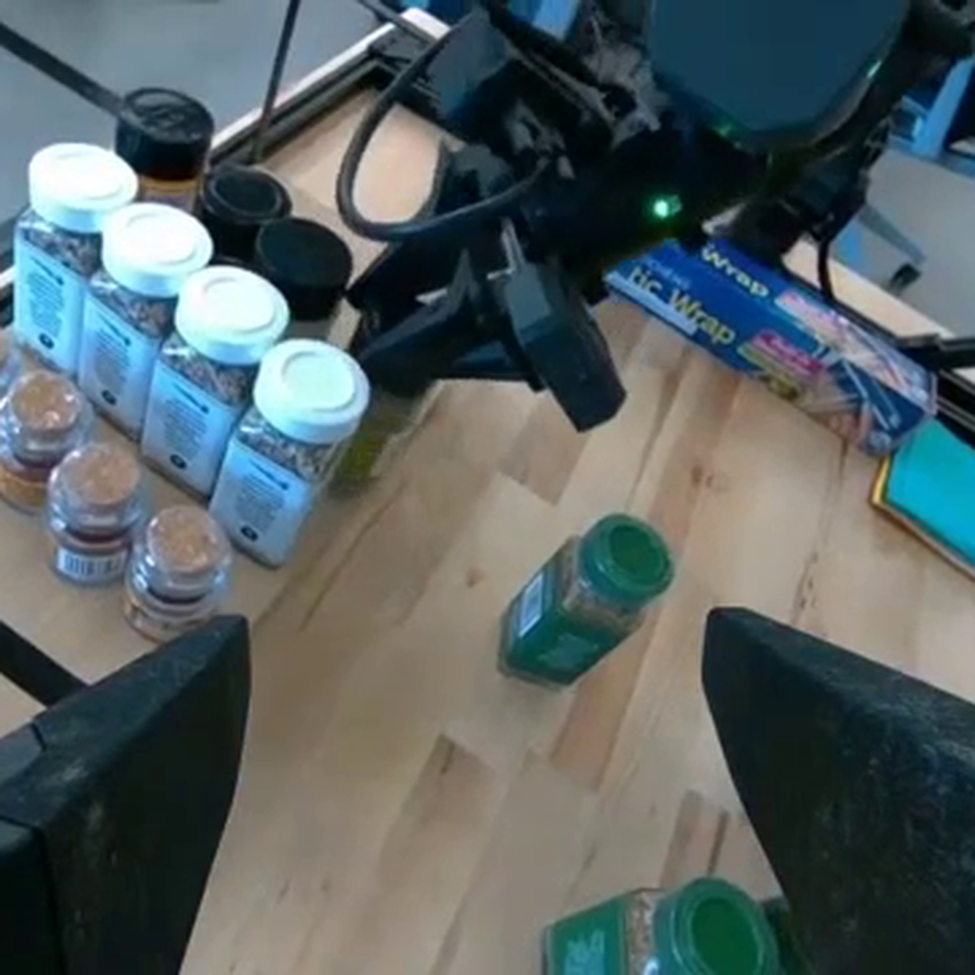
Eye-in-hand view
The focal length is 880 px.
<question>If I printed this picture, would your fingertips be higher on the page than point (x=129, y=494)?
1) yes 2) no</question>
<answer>2</answer>
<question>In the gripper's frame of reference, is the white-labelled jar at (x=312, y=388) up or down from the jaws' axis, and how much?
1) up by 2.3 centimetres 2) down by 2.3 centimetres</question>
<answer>2</answer>
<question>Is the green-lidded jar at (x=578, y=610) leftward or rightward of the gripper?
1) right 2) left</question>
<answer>1</answer>
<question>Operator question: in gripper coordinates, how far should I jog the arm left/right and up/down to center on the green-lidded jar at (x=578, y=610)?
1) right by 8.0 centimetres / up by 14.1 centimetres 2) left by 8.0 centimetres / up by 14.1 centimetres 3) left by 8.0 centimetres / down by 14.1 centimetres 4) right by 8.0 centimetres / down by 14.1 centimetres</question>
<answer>4</answer>
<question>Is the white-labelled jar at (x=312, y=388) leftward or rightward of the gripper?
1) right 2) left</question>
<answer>2</answer>
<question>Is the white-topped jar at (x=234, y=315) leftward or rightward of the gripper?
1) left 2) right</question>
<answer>1</answer>
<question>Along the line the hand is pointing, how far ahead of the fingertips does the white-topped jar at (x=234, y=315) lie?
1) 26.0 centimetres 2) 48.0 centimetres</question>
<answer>1</answer>
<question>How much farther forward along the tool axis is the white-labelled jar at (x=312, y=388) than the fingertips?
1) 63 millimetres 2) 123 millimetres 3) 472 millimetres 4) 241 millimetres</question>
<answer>4</answer>
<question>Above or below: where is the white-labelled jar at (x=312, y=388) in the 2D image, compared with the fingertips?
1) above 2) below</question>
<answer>1</answer>
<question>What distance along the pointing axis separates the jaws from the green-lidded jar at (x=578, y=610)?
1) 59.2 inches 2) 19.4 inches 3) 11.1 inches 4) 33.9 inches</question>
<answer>3</answer>
